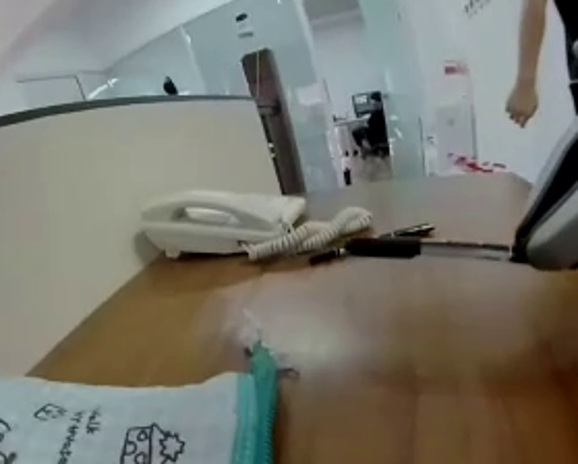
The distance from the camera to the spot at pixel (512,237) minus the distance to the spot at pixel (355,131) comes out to -3.66m.
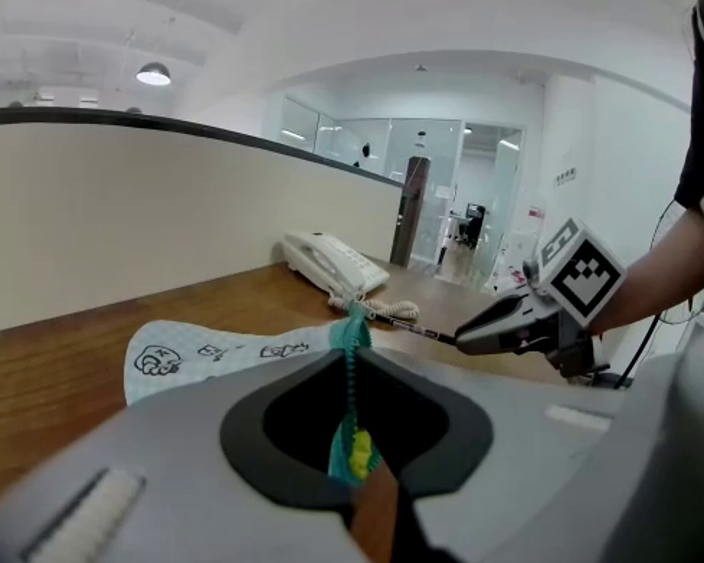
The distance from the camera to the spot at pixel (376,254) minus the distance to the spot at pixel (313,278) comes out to 0.58m.
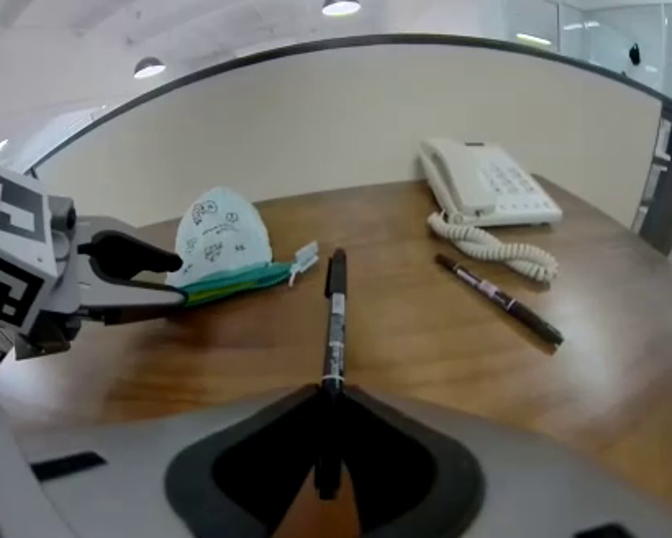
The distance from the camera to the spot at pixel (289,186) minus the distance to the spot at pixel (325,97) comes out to 0.09m.
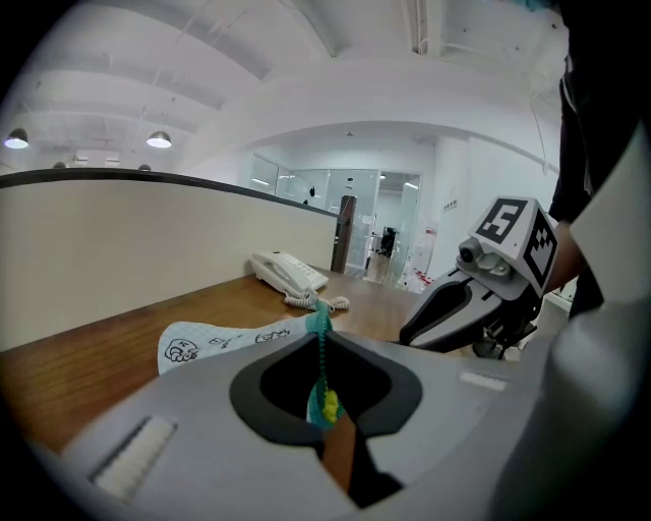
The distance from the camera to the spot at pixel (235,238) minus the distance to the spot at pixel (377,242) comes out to -3.55m.
